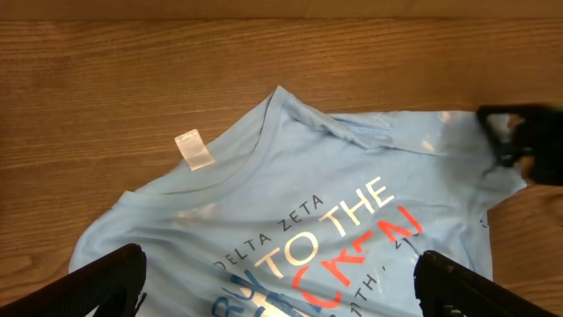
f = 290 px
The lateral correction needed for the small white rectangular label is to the left.
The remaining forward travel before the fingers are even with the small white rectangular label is 223 mm.
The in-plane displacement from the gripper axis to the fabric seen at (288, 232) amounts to 7 mm to the right and 141 mm down.
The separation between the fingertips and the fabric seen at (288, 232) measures 228 mm.
